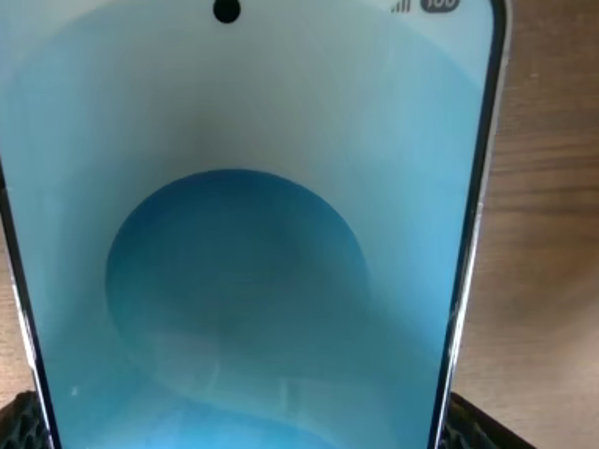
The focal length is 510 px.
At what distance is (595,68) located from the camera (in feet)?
0.693

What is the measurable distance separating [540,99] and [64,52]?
0.650ft

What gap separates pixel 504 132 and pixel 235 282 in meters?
0.176

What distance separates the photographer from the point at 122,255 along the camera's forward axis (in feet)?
0.240

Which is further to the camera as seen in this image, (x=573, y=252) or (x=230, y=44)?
(x=573, y=252)

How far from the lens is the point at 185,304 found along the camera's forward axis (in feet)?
0.251

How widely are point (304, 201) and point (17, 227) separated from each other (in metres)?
0.042

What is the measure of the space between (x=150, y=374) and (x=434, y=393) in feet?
0.154

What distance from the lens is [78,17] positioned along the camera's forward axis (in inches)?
2.41

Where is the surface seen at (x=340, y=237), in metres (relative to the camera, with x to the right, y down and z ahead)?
(0.006, 0.002, 0.075)

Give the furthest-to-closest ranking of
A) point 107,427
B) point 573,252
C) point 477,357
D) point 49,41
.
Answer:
point 477,357 > point 573,252 > point 107,427 > point 49,41

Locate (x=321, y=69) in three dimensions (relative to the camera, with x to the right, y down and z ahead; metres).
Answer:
(0.003, -0.020, 0.067)

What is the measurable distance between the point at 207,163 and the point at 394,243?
2.9 centimetres

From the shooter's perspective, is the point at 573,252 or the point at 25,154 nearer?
the point at 25,154

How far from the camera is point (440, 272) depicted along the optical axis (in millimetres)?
78

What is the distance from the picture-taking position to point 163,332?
0.078m

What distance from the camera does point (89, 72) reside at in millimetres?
64

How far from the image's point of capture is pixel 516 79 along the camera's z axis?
8.23 inches

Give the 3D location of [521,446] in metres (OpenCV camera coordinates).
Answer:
(0.031, 0.031, 0.073)

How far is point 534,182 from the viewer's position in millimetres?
229

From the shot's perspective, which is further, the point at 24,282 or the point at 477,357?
the point at 477,357

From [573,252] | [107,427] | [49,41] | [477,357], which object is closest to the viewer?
[49,41]

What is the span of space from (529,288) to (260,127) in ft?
0.727
